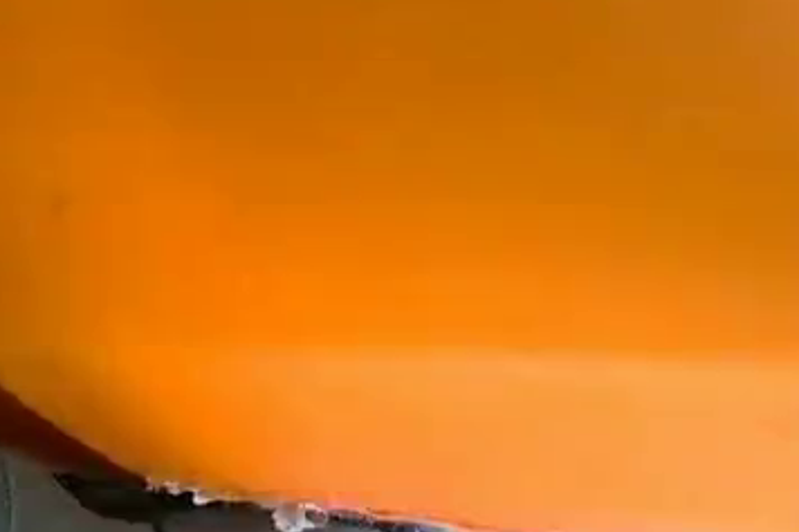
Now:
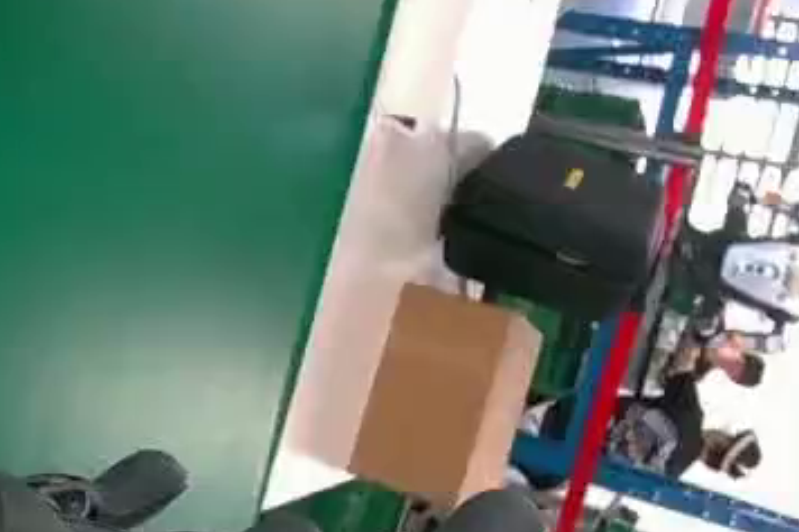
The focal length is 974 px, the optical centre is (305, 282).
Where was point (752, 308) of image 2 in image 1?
out of view
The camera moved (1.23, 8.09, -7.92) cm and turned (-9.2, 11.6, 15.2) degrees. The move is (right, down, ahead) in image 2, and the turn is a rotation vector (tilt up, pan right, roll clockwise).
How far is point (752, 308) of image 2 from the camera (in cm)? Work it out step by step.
Same point in image 1: out of view, so can't triangulate
Depth ≈ 402.9 cm
